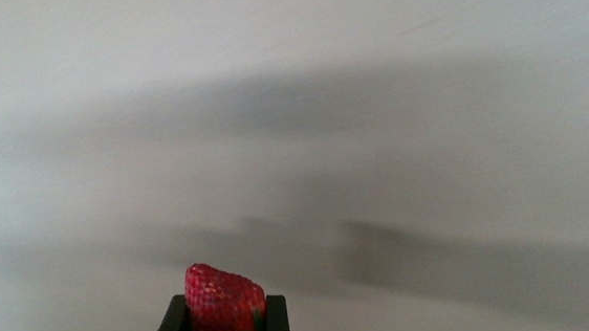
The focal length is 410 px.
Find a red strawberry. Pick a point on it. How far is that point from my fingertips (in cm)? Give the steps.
Where the fingertips would meet: at (229, 320), depth ≈ 16.4 cm
Red strawberry: at (223, 304), depth ≈ 13.7 cm
Forward = object depth - fingertip depth = 13.7 - 16.4 = -2.7 cm
Right of the fingertips ≈ 0.0 cm
Down from the fingertips ≈ -1.5 cm
Total distance = sqrt(forward^2 + right^2 + down^2) = sqrt((-2.7)^2 + 0.0^2 + (-1.5)^2) = 3.1 cm
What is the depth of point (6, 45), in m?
0.280
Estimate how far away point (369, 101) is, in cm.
18.4
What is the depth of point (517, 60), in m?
0.155
